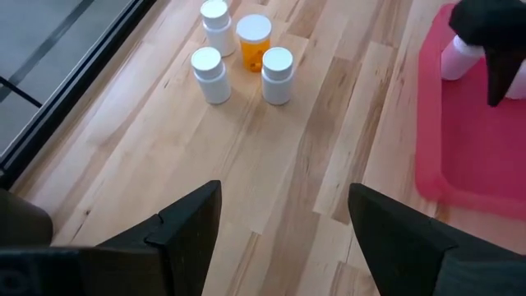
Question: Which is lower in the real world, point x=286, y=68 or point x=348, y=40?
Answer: point x=348, y=40

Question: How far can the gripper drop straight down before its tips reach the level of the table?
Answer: about 207mm

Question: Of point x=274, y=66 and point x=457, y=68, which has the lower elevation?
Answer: point x=457, y=68

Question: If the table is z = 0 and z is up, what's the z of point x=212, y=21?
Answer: about 63mm

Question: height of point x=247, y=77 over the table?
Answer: about 0mm

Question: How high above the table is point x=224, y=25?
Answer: about 51mm

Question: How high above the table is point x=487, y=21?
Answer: about 156mm

